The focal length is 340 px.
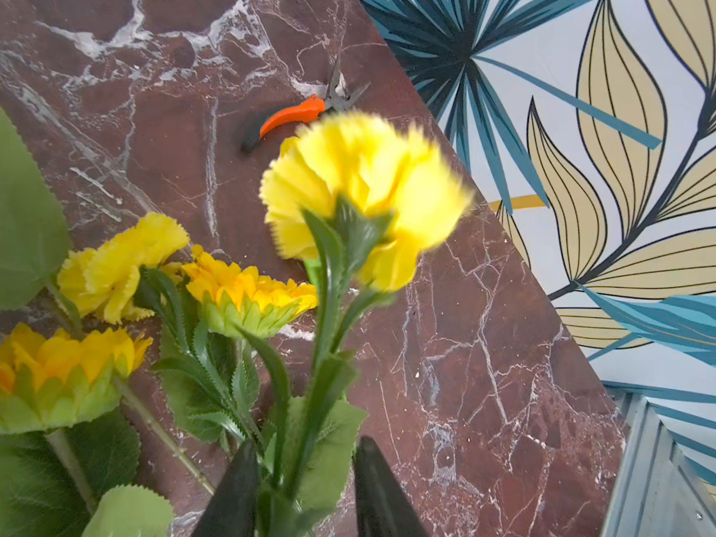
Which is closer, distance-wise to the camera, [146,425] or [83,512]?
[83,512]

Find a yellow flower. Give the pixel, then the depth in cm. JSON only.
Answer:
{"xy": [121, 265], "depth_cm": 15.5}

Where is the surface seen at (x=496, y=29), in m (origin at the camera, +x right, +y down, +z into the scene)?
(0.145, -0.241, 0.385)

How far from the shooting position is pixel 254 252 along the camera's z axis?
258mm

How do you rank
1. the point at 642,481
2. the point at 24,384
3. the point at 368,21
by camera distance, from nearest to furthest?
the point at 24,384
the point at 368,21
the point at 642,481

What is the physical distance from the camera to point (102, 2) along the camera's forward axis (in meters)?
0.232

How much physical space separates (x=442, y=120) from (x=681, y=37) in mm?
218

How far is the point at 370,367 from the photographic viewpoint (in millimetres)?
294

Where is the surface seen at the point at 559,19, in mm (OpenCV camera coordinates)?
(188, -224, 352)

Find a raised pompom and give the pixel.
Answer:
(364,186)

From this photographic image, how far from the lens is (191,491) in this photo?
20.2 centimetres

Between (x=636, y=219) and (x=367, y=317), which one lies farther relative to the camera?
(x=636, y=219)

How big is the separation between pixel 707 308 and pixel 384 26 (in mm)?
470

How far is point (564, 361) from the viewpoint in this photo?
44.4 cm

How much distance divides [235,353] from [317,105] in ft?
0.707

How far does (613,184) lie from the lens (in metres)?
0.401

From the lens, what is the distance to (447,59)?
429 millimetres

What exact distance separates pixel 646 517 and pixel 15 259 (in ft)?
2.065

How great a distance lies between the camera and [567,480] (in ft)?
1.300
